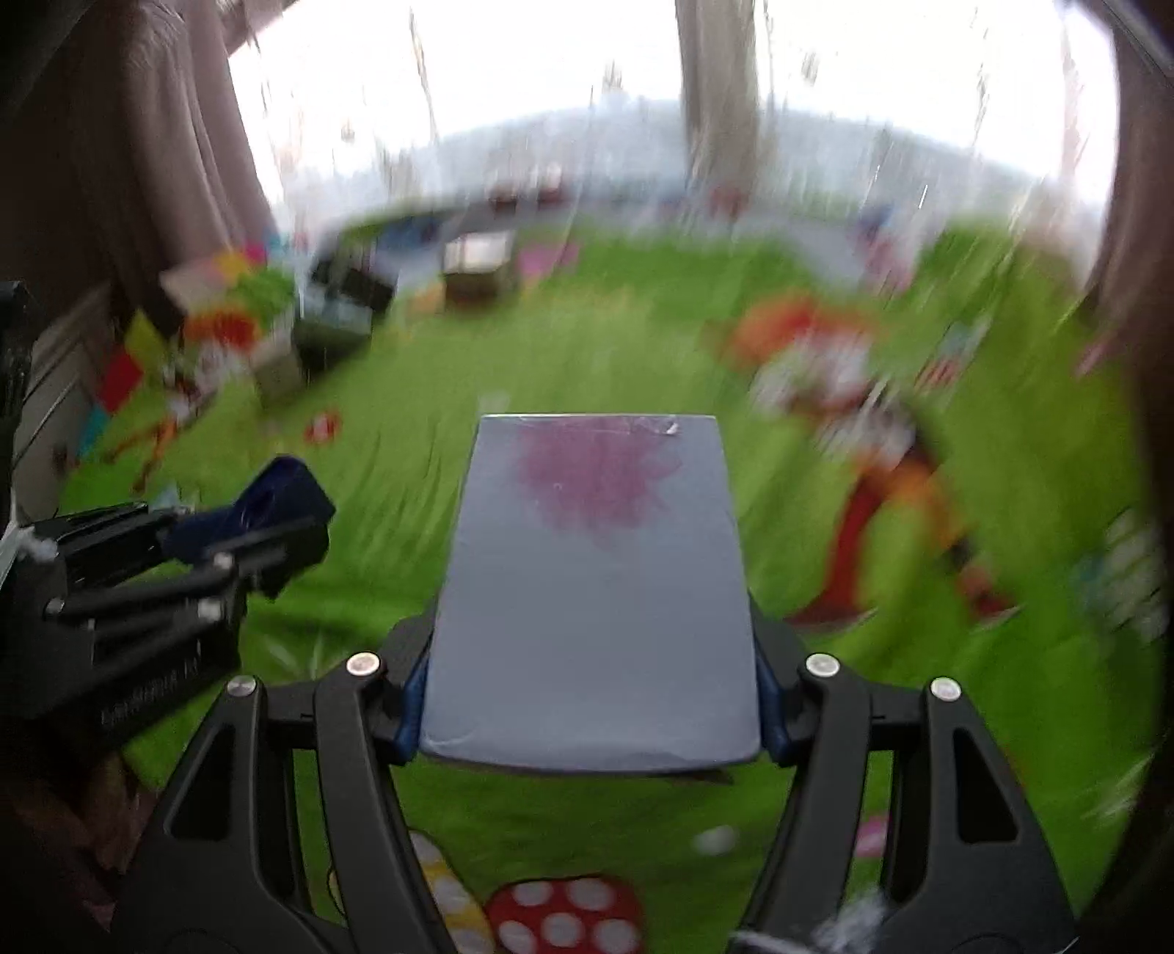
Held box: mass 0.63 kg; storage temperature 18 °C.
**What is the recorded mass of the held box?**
The recorded mass of the held box is 0.63 kg.

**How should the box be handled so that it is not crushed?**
Grip its sides gently and evenly.

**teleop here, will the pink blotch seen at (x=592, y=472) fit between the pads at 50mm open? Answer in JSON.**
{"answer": true}

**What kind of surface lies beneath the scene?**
A green cloth with colourful printed designs.

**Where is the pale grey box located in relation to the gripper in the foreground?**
The pale grey box is held between the two jaws of the gripper.

